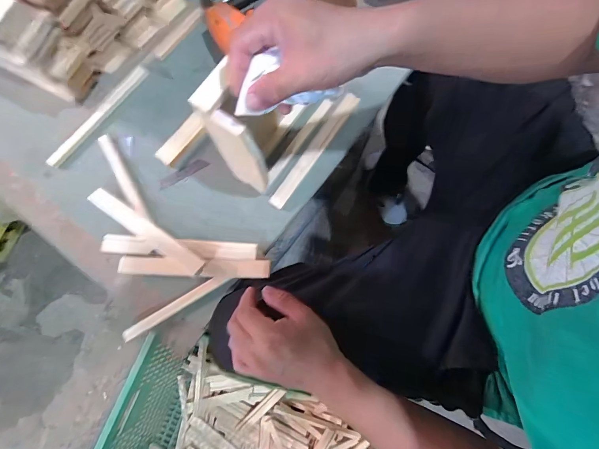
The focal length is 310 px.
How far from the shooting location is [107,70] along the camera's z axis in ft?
1.832

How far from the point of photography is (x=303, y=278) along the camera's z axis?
445mm

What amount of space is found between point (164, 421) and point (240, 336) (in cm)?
71.3

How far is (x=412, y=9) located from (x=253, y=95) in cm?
15.0

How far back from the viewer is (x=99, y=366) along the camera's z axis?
2.948 feet

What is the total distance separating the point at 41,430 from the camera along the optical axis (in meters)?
0.865

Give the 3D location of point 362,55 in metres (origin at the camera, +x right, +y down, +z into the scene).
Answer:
(0.052, -0.138, 0.256)

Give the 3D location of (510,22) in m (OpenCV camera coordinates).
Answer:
(0.183, -0.175, 0.271)

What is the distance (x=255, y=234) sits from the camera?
0.487 metres

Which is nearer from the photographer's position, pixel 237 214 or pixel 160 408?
pixel 237 214

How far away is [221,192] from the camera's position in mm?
500

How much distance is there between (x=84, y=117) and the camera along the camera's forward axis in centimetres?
52.5

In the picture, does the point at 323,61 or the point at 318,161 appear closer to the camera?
the point at 323,61

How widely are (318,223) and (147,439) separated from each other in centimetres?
73.2

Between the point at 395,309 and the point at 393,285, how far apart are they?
32 mm

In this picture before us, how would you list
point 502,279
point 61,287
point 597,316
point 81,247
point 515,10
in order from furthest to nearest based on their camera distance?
point 61,287 > point 81,247 > point 502,279 > point 515,10 > point 597,316

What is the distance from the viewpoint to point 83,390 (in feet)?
2.903

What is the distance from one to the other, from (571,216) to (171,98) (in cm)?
58.5

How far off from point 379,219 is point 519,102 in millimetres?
575

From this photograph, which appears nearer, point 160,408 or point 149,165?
point 149,165

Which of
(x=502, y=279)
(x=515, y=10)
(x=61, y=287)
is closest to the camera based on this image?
(x=515, y=10)

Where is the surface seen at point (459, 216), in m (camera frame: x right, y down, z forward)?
(0.230, -0.011, 0.448)

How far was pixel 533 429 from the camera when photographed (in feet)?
0.809
